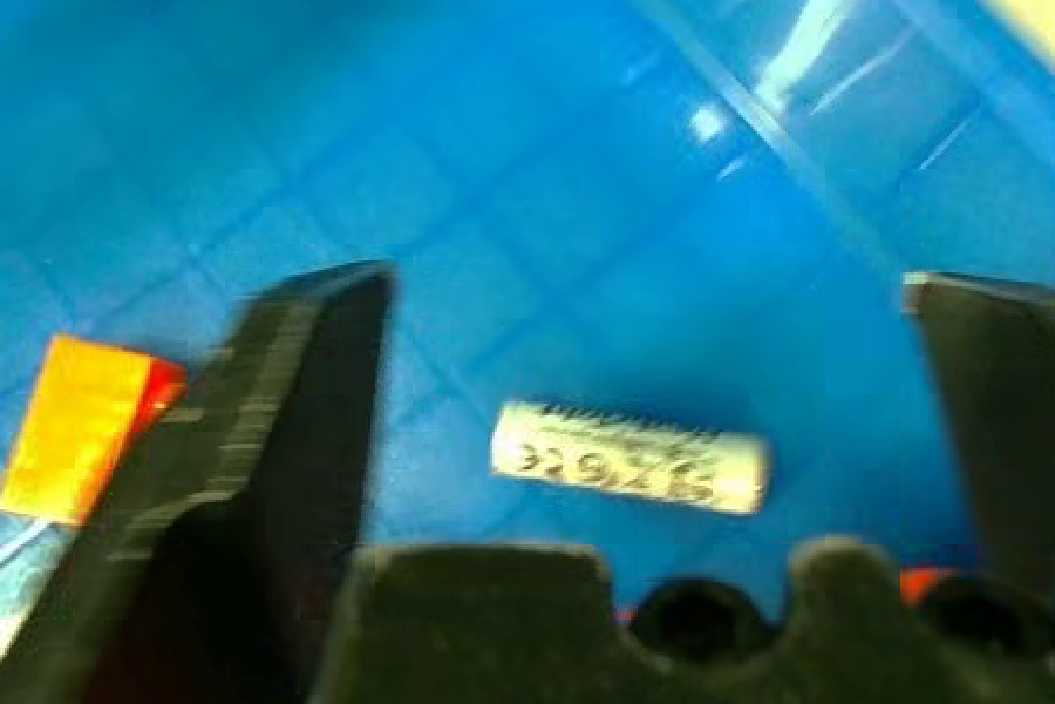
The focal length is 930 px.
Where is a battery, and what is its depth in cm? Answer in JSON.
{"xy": [603, 451], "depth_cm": 16.1}
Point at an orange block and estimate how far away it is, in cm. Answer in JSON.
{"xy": [97, 397], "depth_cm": 16.1}
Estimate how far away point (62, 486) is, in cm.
15.6
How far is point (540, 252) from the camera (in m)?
0.183
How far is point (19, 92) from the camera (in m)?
0.193
